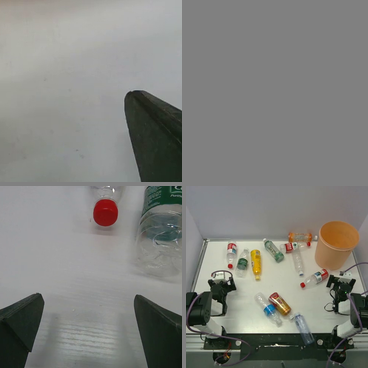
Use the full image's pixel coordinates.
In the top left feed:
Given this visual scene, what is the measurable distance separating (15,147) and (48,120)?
1.05 inches

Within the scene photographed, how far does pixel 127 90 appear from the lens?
0.225 meters

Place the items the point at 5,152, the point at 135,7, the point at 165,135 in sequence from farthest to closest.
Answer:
the point at 135,7, the point at 5,152, the point at 165,135

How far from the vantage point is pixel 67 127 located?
0.672ft

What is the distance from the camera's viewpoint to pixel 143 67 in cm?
23.5

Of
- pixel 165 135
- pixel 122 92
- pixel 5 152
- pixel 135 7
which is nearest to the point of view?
pixel 165 135

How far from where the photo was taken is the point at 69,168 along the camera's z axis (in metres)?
0.195

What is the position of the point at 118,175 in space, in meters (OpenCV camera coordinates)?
(0.015, 0.050, 0.201)

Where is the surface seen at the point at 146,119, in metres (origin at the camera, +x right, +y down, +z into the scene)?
(0.021, 0.011, 0.129)

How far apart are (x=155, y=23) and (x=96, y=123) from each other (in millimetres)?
96

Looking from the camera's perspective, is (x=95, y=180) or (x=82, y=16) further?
(x=82, y=16)

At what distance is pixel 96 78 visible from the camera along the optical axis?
8.78 inches

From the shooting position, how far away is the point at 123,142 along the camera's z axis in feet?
0.688

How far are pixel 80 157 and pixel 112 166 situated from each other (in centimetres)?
2.0

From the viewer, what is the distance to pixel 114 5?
25.2 centimetres

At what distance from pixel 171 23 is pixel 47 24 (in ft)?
0.320

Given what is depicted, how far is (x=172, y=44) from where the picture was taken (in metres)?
0.249

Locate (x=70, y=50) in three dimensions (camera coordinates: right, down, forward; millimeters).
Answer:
(-15, -29, 227)

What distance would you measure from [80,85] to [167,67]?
2.60 inches

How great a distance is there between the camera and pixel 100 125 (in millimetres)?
210

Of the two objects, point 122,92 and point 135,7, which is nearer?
point 122,92

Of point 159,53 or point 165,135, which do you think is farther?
point 159,53
